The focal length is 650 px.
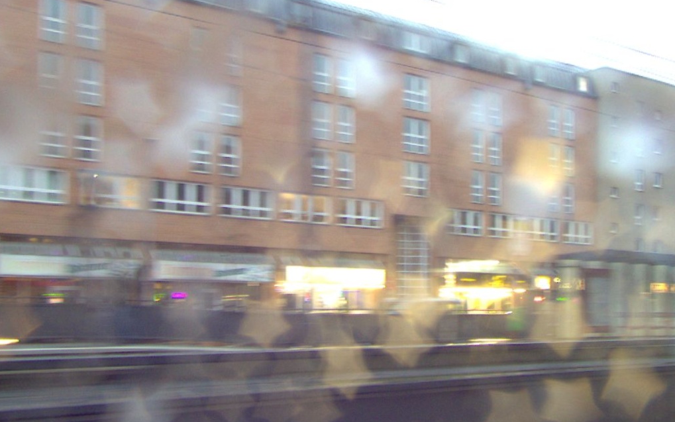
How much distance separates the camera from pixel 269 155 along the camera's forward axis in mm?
38652

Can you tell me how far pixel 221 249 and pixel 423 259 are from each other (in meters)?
15.1

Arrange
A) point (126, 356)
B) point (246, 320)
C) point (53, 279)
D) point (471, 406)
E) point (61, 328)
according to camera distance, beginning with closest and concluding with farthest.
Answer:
point (471, 406) < point (126, 356) < point (61, 328) < point (246, 320) < point (53, 279)

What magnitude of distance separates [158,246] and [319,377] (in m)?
25.0

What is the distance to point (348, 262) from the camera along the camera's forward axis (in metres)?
40.2

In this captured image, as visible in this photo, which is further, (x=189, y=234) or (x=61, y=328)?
(x=189, y=234)

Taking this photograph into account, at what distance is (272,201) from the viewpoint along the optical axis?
38.4m

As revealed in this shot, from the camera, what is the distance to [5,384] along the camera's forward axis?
9.58m

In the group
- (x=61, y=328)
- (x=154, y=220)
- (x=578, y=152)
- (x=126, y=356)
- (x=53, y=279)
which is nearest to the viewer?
(x=126, y=356)

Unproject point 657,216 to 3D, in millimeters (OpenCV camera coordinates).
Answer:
(26732, 635, 56846)

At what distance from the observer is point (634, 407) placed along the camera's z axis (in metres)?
3.26

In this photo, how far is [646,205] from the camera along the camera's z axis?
56.2m

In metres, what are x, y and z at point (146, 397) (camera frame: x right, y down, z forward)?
(-2.72, 2.53, 8.90)

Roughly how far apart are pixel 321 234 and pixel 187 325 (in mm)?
25151

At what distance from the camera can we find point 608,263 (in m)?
22.6

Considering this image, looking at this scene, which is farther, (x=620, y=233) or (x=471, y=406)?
(x=620, y=233)

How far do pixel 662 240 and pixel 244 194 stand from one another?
1455 inches

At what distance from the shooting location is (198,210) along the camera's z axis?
35787mm

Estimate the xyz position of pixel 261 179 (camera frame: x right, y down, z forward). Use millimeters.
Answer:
(-4474, -1697, 38146)

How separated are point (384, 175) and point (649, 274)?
2092 cm

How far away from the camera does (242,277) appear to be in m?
37.8

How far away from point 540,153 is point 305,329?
127 feet

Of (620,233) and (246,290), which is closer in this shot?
(246,290)
